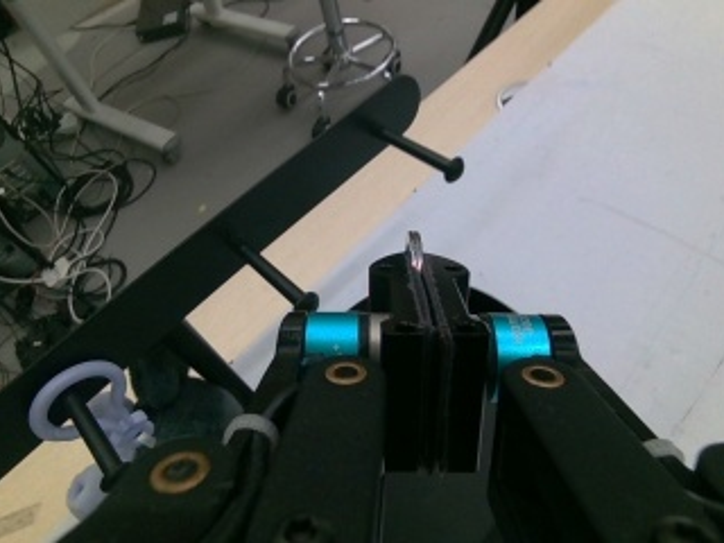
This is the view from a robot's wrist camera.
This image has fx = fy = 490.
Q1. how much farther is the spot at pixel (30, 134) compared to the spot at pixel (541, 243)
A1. 49 inches.

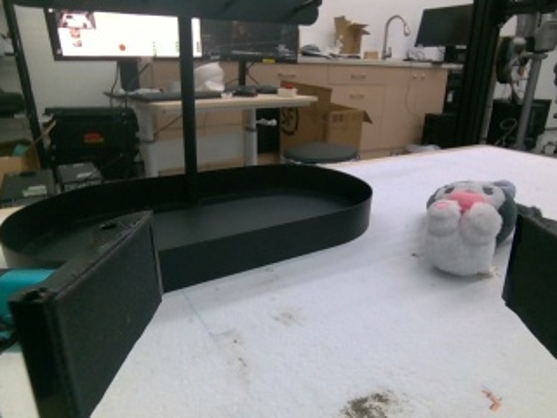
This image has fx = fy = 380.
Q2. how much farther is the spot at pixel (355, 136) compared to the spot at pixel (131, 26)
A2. 36 inches.

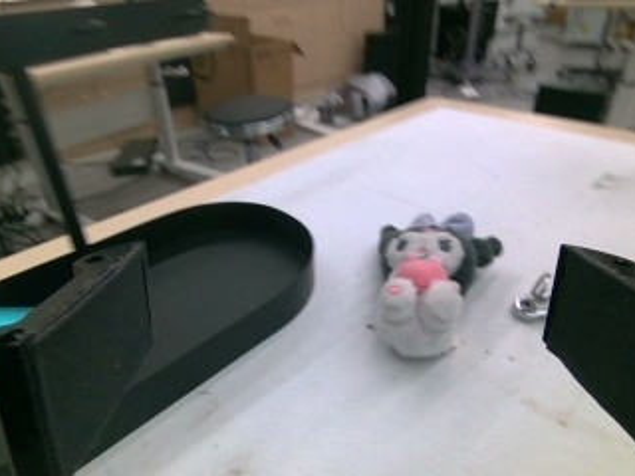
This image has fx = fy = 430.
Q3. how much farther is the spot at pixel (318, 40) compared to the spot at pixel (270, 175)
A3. 107 inches.

